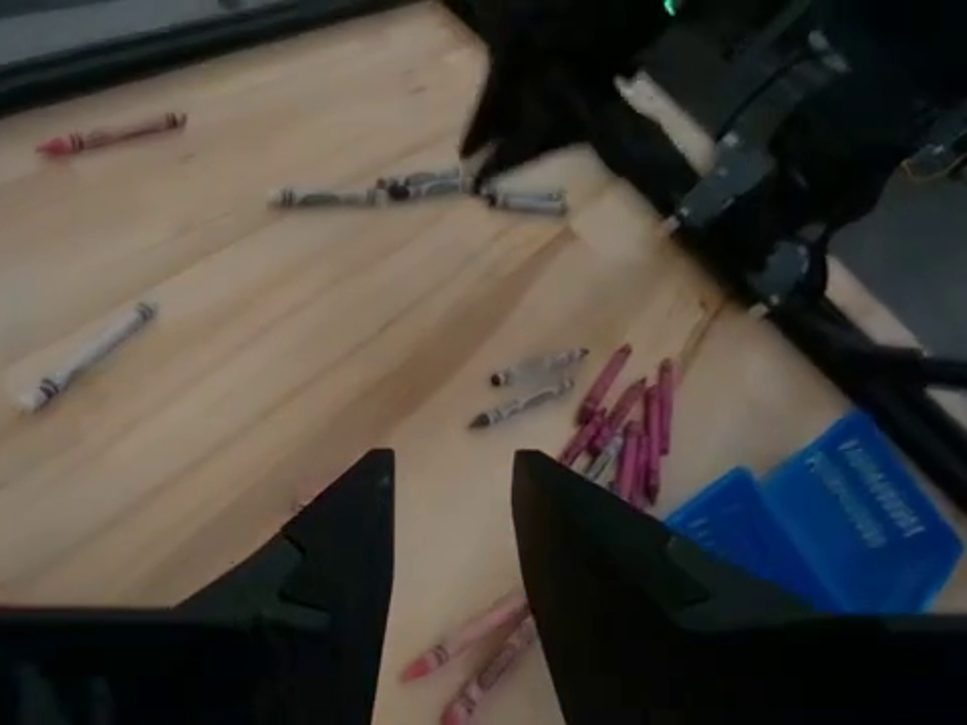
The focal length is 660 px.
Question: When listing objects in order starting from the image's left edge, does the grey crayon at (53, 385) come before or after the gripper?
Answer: Before

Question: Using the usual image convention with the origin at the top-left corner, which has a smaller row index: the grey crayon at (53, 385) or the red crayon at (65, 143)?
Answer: The red crayon

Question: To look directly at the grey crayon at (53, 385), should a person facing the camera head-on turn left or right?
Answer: Right

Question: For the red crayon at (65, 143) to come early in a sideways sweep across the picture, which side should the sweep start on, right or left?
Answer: Left

